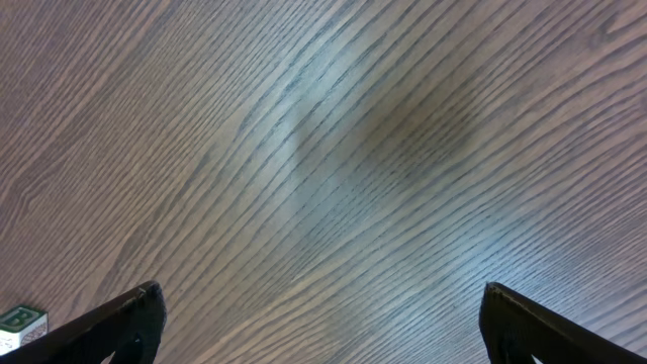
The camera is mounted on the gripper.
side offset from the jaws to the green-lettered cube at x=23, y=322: 27.5 cm left.
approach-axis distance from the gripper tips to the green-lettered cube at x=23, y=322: 14.5 cm.
